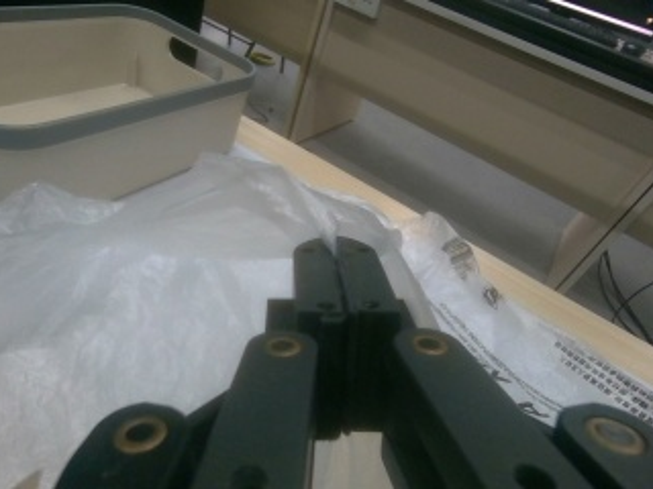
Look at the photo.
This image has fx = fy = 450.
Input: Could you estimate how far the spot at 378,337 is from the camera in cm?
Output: The scene depth at the spot at 378,337 is 7.9 cm.
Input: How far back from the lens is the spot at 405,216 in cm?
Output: Along the camera's viewing axis, the spot at 405,216 is 50.4 cm out.
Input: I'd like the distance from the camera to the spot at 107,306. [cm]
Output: The distance between the camera and the spot at 107,306 comes out to 26.3 cm.
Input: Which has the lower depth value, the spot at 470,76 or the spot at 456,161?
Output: Of the spot at 456,161 and the spot at 470,76, the one nearer the lens is the spot at 470,76.
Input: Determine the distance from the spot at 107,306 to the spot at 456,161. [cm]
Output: Going straight from the spot at 107,306 to the spot at 456,161 covers 230.4 cm.
